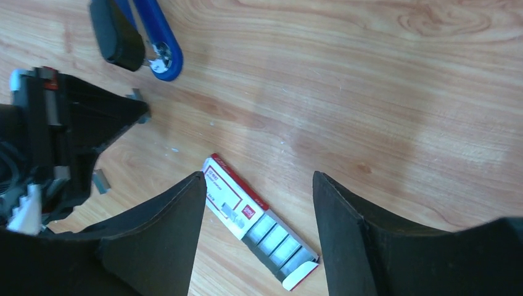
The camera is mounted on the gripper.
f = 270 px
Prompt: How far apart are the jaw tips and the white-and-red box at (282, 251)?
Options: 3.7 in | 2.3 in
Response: 3.7 in

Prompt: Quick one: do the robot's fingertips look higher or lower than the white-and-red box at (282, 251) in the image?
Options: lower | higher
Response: higher

